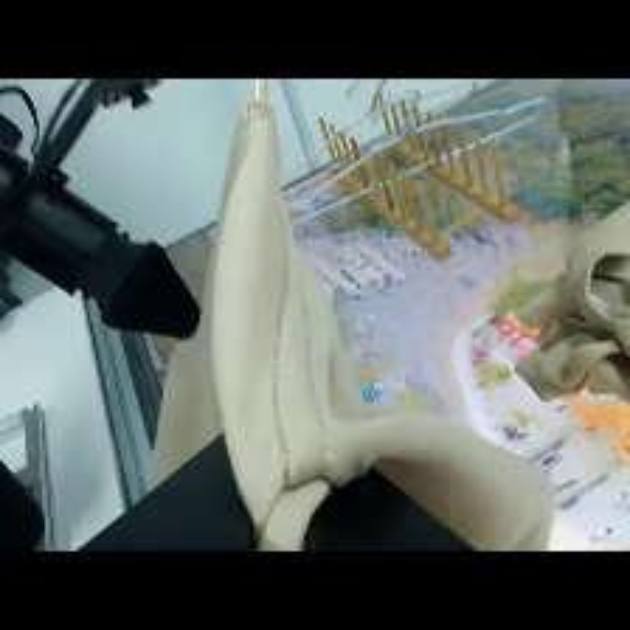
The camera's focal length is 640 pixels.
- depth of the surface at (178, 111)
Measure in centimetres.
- That's 113.2 cm.
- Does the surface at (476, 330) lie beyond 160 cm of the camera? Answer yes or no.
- No
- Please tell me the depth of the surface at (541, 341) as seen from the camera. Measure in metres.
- Approximately 0.654 m.
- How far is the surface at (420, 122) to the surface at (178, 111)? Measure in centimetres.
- approx 44.0 cm
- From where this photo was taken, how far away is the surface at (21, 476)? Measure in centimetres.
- Looks like 77.9 cm.
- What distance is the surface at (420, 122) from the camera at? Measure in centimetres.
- About 118.7 cm from the camera.
